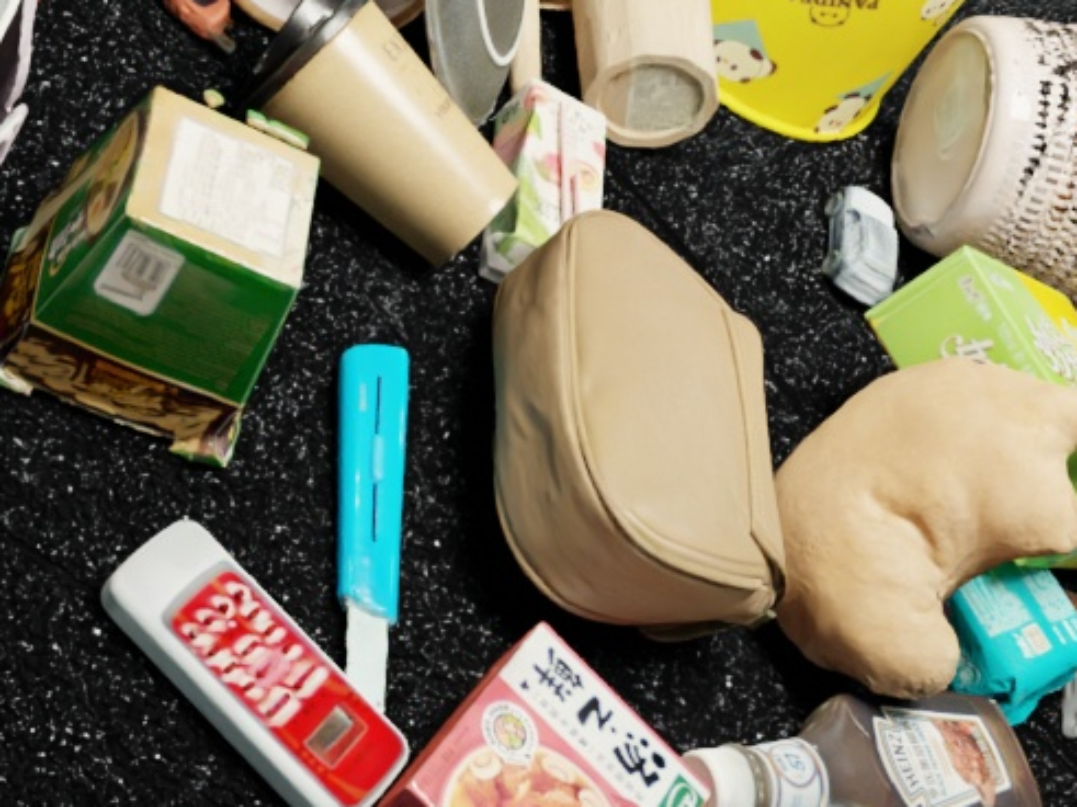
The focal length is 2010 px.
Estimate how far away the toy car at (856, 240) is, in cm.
121.7
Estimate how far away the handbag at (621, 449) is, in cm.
95.1
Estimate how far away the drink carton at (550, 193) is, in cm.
106.7
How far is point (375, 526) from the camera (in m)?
0.87
